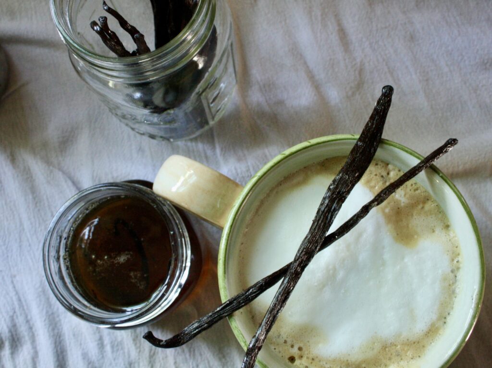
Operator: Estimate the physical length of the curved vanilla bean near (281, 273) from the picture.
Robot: 14.1 cm.
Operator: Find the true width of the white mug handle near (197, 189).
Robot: 2.0 cm.
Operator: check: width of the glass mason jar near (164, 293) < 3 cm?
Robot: No.
